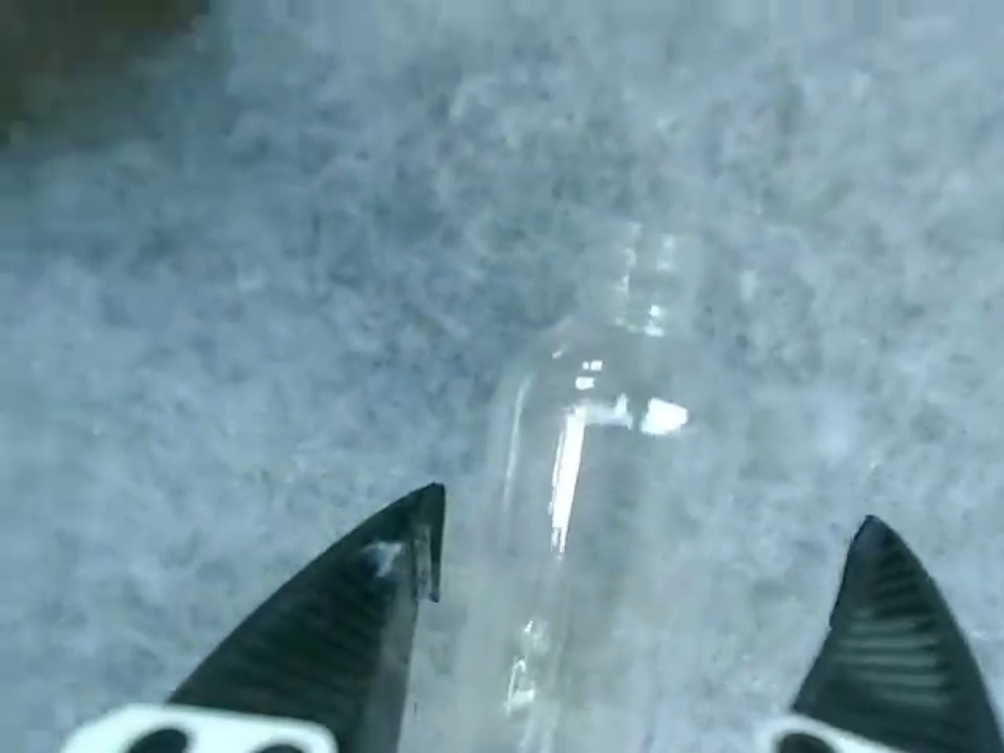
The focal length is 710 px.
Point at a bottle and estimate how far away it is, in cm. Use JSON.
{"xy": [615, 443], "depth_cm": 14.2}
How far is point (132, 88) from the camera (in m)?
0.122
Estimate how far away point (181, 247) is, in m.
0.130
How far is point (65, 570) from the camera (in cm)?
14.8
